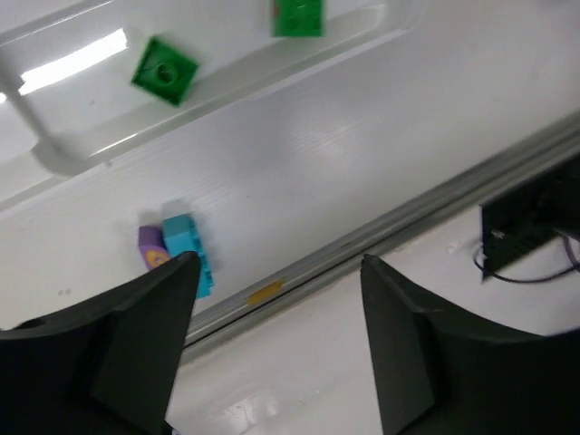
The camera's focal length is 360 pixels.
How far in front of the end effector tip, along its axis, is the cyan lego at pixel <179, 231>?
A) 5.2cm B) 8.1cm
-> B)
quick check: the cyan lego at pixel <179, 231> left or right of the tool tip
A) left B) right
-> A)
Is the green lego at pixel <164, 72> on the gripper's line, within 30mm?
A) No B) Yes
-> A)
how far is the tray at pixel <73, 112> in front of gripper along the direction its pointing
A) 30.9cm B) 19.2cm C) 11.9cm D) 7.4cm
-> C)
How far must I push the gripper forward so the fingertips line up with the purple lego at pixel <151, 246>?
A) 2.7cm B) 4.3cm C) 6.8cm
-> C)
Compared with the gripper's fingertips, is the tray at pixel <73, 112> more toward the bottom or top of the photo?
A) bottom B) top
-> B)
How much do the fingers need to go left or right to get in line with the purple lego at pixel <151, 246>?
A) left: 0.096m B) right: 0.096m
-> A)
